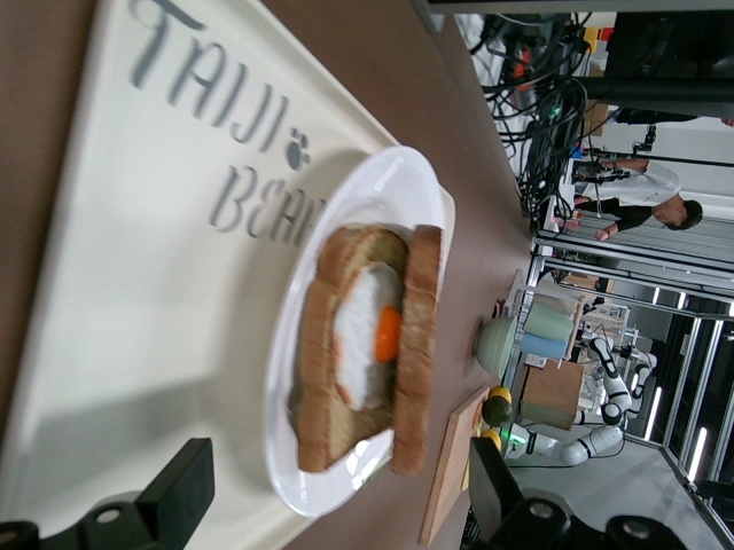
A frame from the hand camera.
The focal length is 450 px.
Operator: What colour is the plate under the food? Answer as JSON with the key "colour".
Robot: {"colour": "white"}
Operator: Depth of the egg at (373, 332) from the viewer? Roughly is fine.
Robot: 10 inches.
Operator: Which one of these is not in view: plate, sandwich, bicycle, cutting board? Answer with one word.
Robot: Bicycle
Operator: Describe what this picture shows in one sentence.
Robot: A sandwich sits on a white oval plate on a tray with lettering, on a brown table, with robot arms, cables and a person in the background.
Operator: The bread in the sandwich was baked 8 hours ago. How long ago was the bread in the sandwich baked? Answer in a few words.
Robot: 8 hours ago
